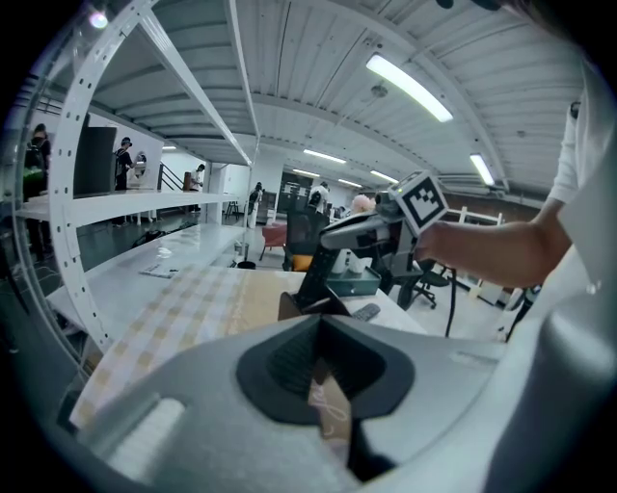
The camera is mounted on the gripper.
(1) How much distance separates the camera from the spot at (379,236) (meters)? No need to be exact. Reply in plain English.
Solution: Close to 0.2 m.
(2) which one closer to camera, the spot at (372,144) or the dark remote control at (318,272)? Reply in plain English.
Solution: That would be the dark remote control at (318,272).
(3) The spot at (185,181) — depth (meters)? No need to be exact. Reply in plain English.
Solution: It's roughly 3.0 m from the lens.
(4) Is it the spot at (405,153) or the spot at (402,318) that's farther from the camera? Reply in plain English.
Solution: Looks like the spot at (405,153).
